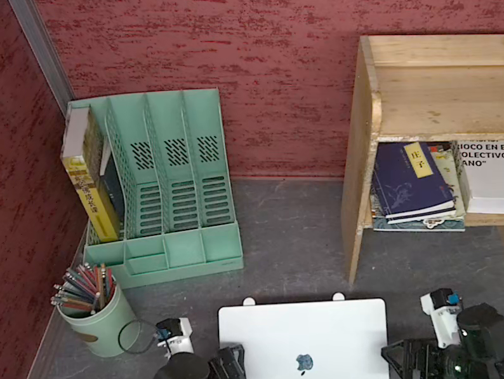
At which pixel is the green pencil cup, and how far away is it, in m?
(107, 330), 0.844 m
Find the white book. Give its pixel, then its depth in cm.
(500, 176), 89.4 cm
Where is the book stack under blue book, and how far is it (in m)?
(456, 222), 0.863 m
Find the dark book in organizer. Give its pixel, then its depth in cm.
(110, 176), 101.5 cm
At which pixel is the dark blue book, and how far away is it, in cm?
(410, 186), 88.8 cm
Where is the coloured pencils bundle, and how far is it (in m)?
(84, 289), 0.865 m
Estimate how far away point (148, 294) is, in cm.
101.4
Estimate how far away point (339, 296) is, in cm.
85.4
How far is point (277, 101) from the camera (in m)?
1.076
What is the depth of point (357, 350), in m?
0.833
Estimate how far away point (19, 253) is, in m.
0.909
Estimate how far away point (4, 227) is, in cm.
88.4
